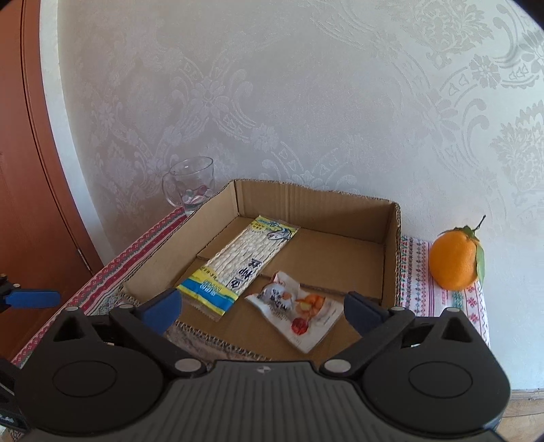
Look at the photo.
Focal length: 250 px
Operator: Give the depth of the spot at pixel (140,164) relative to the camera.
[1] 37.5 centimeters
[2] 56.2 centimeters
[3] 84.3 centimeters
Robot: 2
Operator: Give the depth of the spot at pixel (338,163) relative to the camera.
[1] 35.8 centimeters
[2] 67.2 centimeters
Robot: 1
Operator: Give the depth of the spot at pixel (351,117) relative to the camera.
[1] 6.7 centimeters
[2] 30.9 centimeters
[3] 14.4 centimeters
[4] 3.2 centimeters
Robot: 2
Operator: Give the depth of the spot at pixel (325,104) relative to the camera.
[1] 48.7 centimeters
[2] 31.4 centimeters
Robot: 2
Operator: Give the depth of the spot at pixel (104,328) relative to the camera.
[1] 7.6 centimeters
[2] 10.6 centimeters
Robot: 1
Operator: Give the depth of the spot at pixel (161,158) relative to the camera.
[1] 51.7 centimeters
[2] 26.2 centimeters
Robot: 1
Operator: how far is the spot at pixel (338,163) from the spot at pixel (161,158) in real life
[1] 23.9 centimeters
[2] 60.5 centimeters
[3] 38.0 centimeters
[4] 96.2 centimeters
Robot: 3
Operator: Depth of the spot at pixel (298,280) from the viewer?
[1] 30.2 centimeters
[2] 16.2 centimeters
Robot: 1
